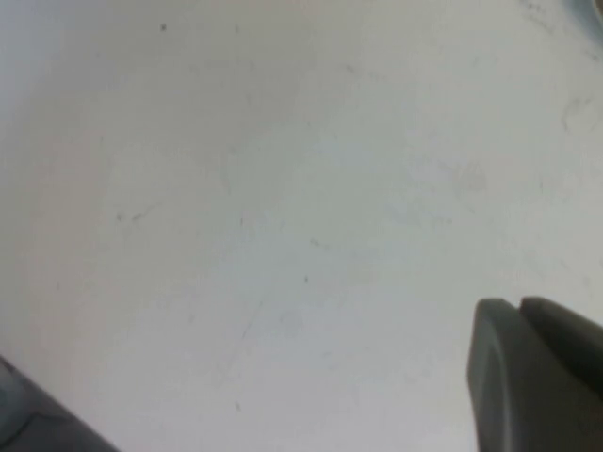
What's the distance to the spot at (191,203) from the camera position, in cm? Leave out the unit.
35.6
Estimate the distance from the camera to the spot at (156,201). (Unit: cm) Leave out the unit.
35.9
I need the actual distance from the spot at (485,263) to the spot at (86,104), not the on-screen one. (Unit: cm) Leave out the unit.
26.5
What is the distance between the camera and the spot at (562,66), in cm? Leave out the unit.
32.9
